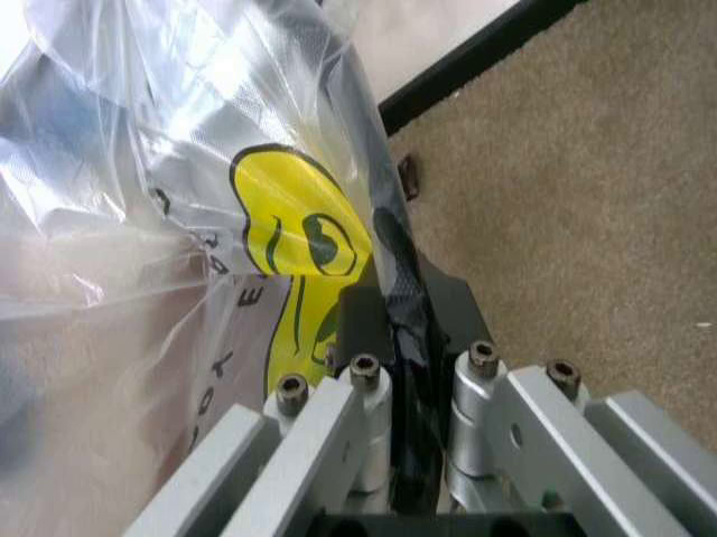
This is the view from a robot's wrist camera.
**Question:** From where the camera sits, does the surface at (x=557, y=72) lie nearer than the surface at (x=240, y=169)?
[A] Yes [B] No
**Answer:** B

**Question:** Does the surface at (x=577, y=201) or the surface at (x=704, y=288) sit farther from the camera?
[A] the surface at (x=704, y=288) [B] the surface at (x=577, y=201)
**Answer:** B

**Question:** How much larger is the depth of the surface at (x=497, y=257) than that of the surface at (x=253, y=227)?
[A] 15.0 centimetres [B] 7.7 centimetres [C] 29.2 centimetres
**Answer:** C

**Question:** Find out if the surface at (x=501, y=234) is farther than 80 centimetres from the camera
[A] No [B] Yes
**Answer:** A

